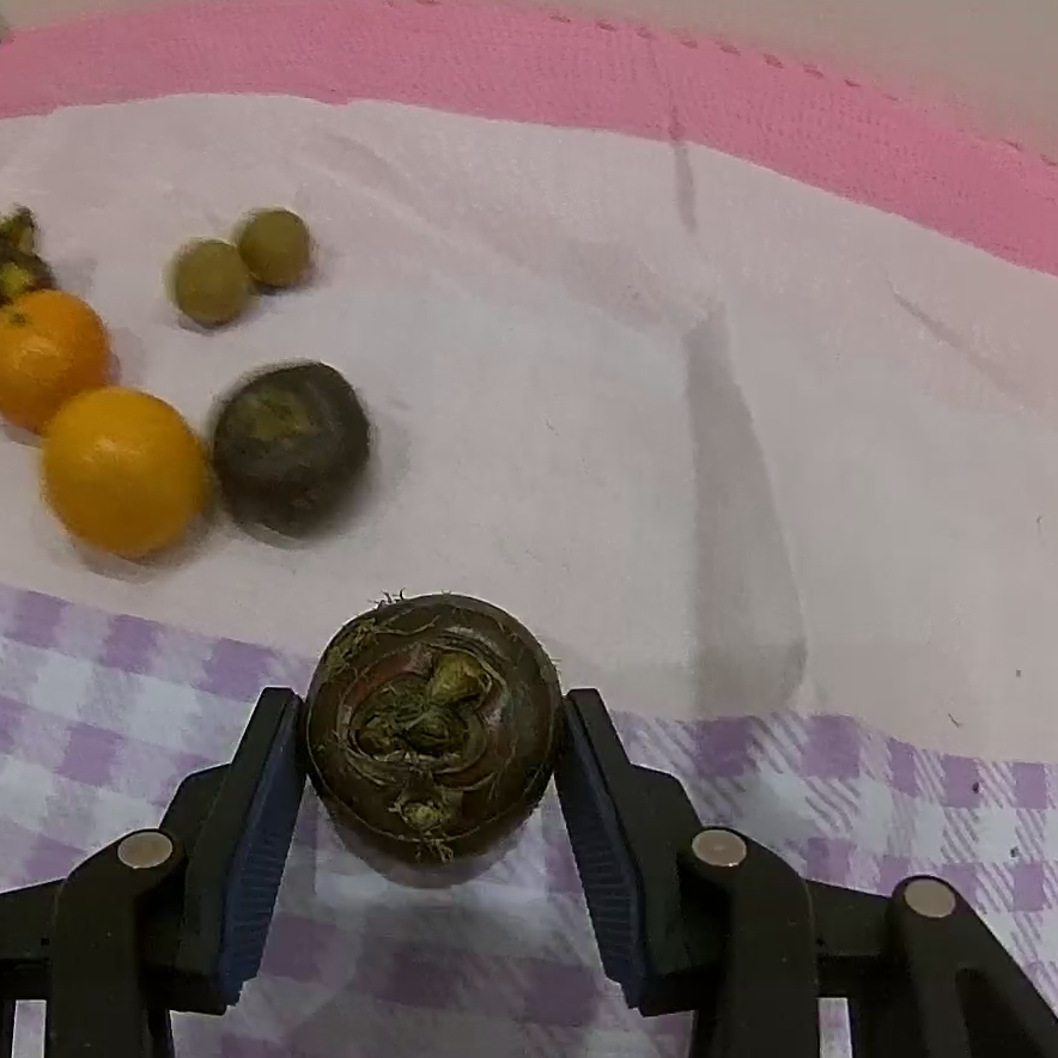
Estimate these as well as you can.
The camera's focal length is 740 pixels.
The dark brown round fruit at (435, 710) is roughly 4 centimetres across.
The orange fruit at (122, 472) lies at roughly 14 centimetres from the camera.
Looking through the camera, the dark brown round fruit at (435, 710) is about 10 centimetres away.
